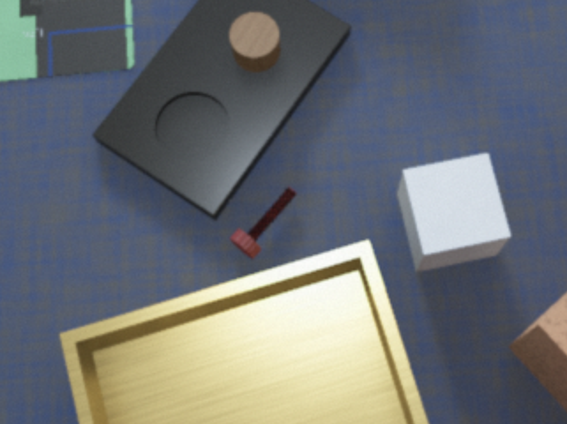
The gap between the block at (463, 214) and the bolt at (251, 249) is 4.8 centimeters.
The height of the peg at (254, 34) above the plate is 1.9 centimeters.
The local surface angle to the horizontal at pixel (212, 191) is 0 deg.
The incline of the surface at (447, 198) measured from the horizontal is 0 deg.
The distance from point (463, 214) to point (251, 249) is 9.8 centimeters.
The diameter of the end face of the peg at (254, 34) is 2.3 centimeters.
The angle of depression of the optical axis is 75 deg.
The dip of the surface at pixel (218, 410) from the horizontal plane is 0 deg.
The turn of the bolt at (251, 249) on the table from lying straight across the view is 49 deg.
